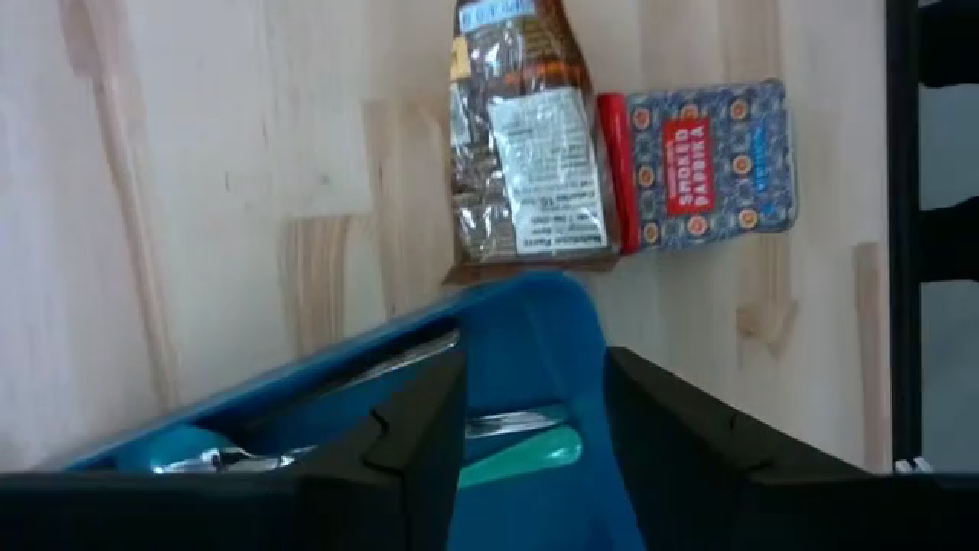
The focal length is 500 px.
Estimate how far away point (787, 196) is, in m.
0.205
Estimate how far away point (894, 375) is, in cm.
28.0
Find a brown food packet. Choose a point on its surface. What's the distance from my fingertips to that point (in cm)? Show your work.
Where the fingertips would meet: at (539, 367), depth ≈ 11.0 cm
Brown food packet: at (531, 178), depth ≈ 19.5 cm
Ahead = object depth − fingertip depth = 19.5 − 11.0 = 8.5 cm
Right of the fingertips ≈ 0.5 cm
Down from the fingertips ≈ -5.9 cm
Distance = √(ahead² + right² + down²) = √(8.5² + 0.5² + (-5.9)²) = 10.4 cm
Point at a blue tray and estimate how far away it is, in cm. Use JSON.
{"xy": [525, 319], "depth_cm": 23.2}
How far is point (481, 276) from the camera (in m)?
0.216
